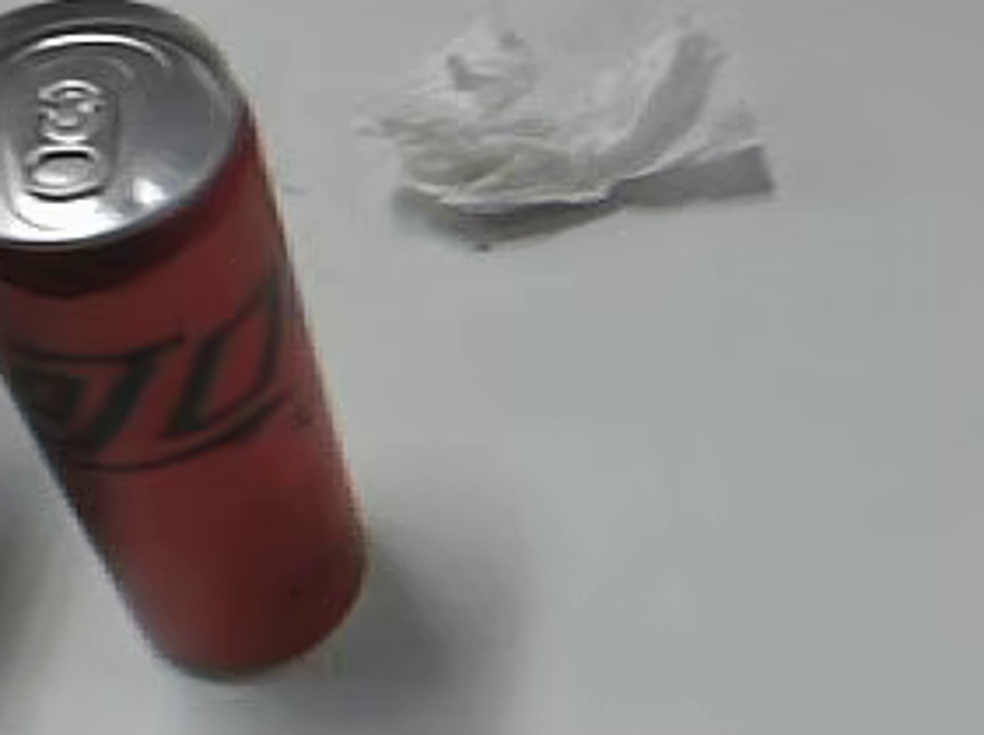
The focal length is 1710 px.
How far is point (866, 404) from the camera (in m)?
0.414
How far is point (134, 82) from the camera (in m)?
0.281
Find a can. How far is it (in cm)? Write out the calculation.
Pixel: (183, 407)
Edge pixels: (14, 404), (293, 265)
Size in the image = √((293 − 14)² + (404 − 265)²) = 312 px
True size ≈ 5.5 cm
Distance = focal length × true size ÷ size in the image = 1710 × 5.5 ÷ 312 = 30.1 cm
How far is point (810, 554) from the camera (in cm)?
39.2
